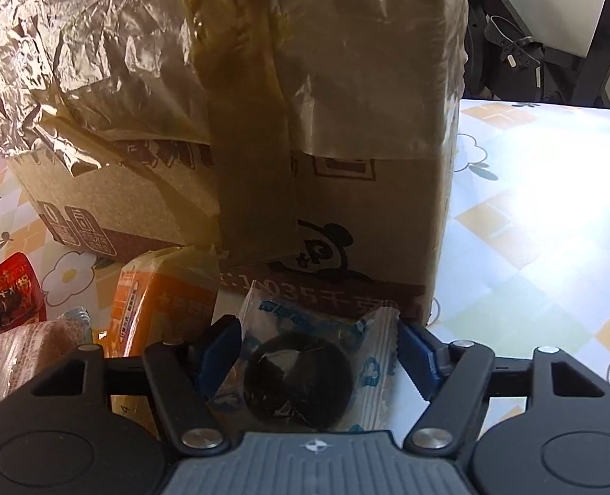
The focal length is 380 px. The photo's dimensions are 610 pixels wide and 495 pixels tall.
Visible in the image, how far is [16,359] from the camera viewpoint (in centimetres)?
14.2

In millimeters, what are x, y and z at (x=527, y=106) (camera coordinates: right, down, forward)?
(212, -133, 311)

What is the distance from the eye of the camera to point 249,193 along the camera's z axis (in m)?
0.138

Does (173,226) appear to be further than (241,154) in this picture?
Yes

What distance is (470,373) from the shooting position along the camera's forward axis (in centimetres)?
7.8

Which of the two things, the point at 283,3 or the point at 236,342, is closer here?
the point at 283,3

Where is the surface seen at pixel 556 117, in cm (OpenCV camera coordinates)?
(23.1, -11.8, 29.0)

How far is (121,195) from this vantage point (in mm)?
180

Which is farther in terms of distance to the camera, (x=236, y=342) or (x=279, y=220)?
(x=279, y=220)

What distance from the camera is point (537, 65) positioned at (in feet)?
1.833

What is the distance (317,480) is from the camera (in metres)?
0.049

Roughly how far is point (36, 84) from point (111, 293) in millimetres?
140

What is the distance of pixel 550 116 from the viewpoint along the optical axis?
0.292 metres

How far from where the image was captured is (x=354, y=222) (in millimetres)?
135

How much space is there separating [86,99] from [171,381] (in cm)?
12.4

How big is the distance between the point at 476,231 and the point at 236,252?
0.140 m

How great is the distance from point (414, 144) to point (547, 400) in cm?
7.6

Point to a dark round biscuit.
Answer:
[305,375]
